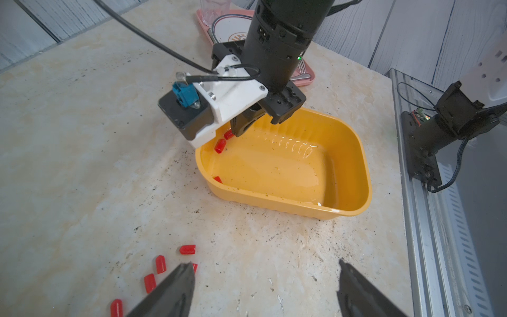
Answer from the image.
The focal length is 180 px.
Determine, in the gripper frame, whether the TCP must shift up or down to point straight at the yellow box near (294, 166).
Down.
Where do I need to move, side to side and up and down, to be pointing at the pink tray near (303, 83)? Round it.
Right by 11 cm / up by 6 cm.
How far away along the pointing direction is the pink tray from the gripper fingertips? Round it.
Around 40 cm.
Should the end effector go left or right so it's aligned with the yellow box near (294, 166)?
Right.
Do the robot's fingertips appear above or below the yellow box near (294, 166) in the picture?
Below.
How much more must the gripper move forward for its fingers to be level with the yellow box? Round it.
Around 21 cm.
